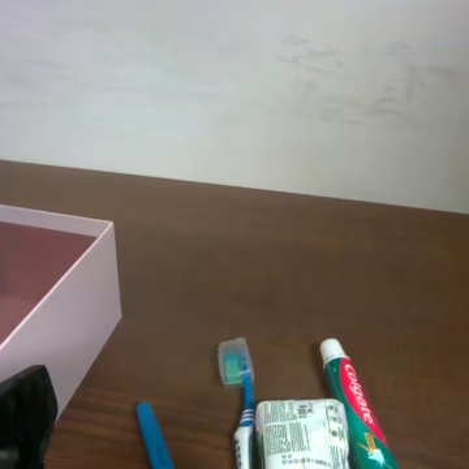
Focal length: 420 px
If the gripper swept sideways toward the red-and-green toothpaste tube, which of its sides, right or left, would the gripper reach first, as seen from the camera?
Answer:
left
When the red-and-green toothpaste tube is dragged toward the photo's centre, which side of it leads, right or left?
Answer:
left
